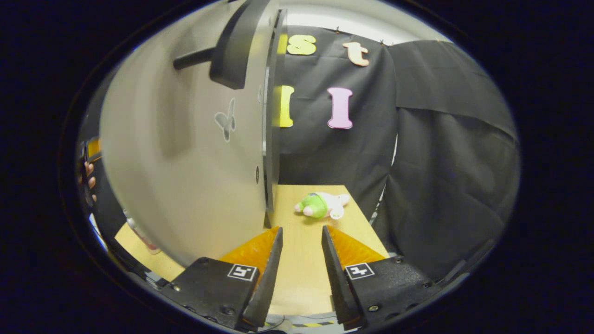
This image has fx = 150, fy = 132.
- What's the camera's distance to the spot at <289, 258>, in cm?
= 41.4
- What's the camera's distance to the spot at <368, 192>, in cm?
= 106.1
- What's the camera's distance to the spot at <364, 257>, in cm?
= 7.8
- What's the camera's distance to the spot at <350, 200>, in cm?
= 73.3
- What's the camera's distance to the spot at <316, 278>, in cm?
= 32.9
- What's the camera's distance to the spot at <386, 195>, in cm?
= 104.2
